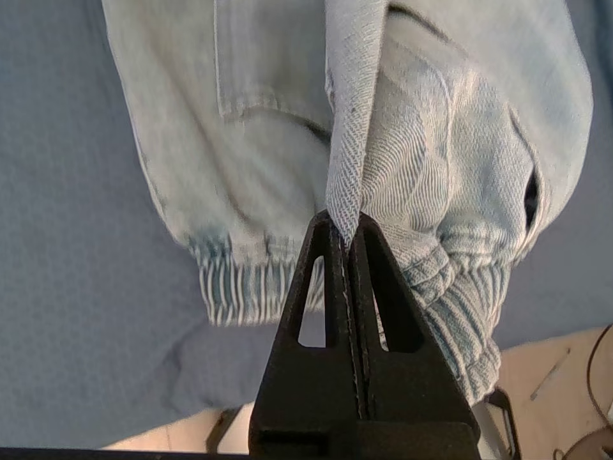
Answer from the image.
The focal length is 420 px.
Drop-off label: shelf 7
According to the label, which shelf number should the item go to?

The item should go to shelf 7.

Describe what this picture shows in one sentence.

A black gripper is pinching a fold of a light blue denim garment with gathered edges, which lies on a blue-grey fabric surface with a pale floor visible below.

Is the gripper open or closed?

The gripper is closed, with denim pinched between its fingers.

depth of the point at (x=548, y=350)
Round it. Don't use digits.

One hundred eight centimetres.

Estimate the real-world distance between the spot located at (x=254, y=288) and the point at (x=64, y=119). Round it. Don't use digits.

Fifteen centimetres.

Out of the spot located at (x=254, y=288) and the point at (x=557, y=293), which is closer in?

The spot located at (x=254, y=288).

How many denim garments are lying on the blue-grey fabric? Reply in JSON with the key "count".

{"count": 1}

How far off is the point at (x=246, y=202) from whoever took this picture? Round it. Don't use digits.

Twenty-five centimetres.

